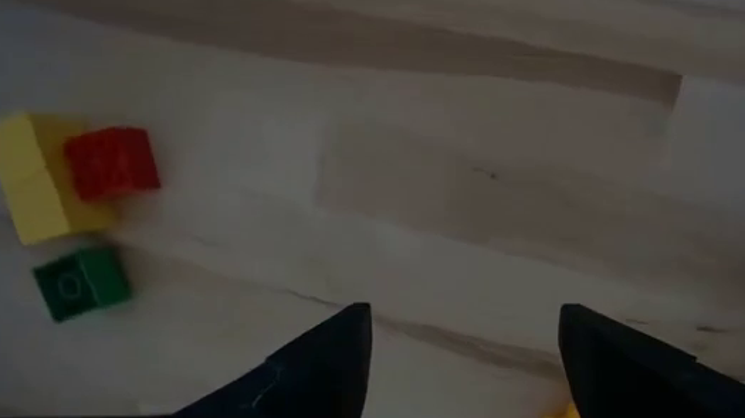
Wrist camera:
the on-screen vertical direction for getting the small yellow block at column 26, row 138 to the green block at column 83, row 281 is down
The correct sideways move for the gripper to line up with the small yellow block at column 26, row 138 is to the left.
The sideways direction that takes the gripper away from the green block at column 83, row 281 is right.
